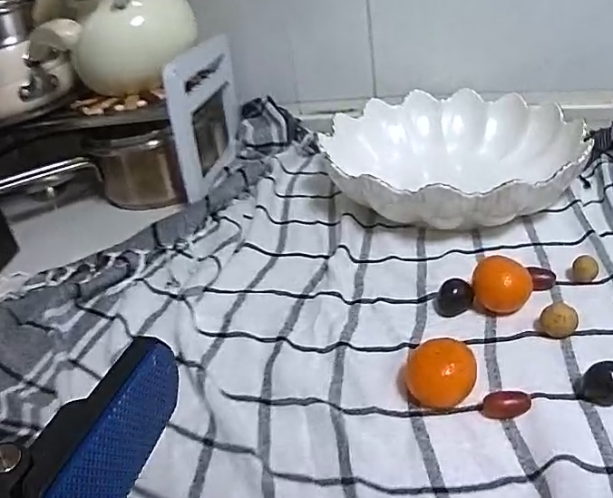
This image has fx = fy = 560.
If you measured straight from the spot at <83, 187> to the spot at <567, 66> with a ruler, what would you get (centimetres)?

67.4 centimeters

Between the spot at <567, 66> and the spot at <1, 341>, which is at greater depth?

The spot at <567, 66>

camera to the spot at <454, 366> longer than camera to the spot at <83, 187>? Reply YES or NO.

NO

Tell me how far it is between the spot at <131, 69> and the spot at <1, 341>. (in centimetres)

32.0 centimeters

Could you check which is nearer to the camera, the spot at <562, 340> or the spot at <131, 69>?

The spot at <562, 340>

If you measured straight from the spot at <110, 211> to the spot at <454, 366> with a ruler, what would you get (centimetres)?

48.7 centimeters

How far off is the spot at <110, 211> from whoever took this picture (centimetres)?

66.3 centimeters

